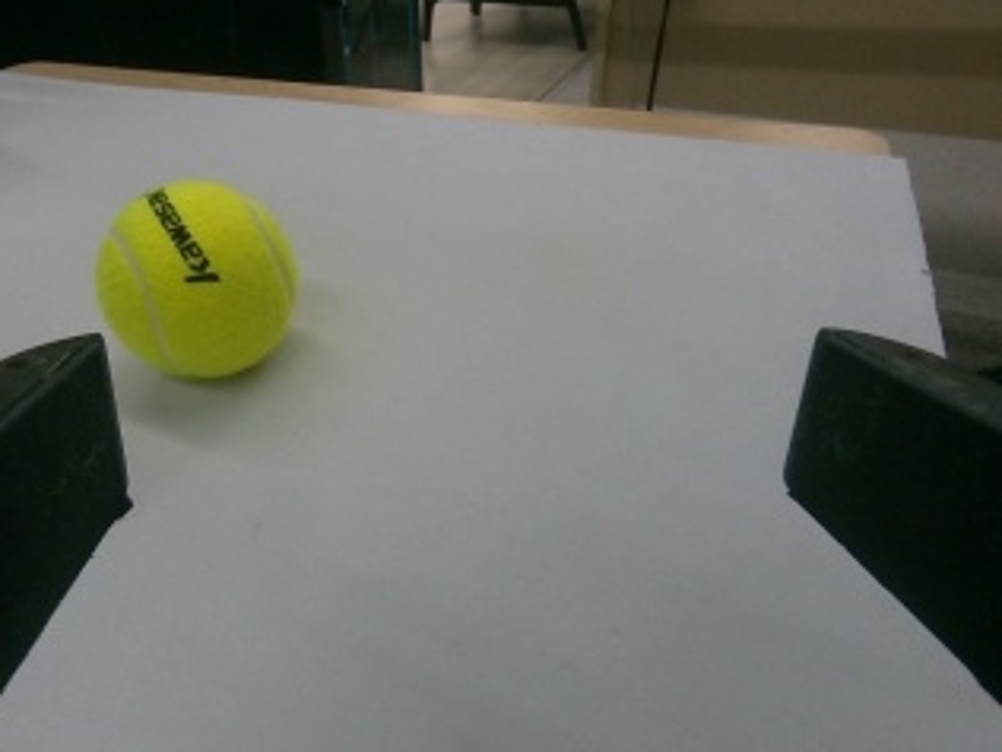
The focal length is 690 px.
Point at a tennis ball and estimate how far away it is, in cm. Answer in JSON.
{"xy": [198, 268], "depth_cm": 20.9}
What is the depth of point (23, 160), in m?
0.445
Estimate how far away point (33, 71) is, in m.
0.693
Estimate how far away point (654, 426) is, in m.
0.212
